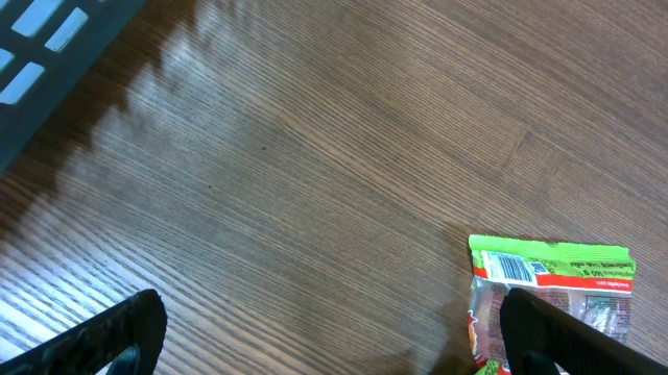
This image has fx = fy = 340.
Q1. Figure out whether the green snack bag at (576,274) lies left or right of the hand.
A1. Going by the photo, right.

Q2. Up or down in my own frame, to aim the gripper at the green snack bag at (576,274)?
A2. Go down.

